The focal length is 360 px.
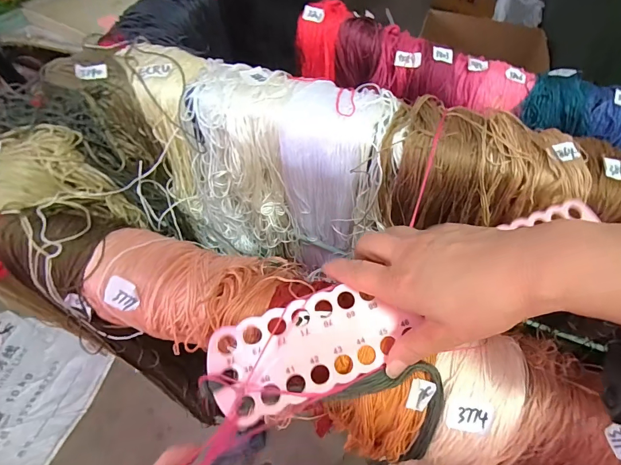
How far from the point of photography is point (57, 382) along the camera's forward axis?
1.249m

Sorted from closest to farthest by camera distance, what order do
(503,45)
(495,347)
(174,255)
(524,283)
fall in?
(524,283), (495,347), (174,255), (503,45)

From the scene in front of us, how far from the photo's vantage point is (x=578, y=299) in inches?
5.91

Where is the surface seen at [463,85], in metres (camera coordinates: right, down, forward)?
(0.185, -0.178, 0.421)

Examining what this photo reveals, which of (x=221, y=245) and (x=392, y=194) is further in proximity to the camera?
(x=221, y=245)

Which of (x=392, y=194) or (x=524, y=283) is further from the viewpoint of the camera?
(x=392, y=194)

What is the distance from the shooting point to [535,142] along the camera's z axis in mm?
279

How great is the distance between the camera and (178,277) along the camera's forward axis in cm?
25.4

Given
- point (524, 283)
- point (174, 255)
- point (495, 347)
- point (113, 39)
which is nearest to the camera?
point (524, 283)

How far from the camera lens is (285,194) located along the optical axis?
0.380 metres

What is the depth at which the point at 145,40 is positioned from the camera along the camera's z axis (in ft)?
1.199

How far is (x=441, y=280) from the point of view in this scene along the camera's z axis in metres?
0.189

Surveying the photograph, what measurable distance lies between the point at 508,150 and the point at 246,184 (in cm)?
23.7

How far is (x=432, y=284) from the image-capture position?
0.632ft

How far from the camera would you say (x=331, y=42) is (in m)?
0.441

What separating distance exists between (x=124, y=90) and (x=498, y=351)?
367 millimetres

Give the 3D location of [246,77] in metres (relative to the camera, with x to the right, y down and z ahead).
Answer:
(-0.055, -0.139, 0.330)

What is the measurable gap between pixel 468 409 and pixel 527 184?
0.563 ft

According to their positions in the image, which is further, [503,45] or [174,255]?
[503,45]

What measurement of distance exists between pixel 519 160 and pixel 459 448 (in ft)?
0.699

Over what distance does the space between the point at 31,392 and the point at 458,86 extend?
1512mm

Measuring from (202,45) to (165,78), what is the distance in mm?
134

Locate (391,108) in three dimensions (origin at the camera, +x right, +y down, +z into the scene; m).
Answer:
(0.069, -0.105, 0.301)
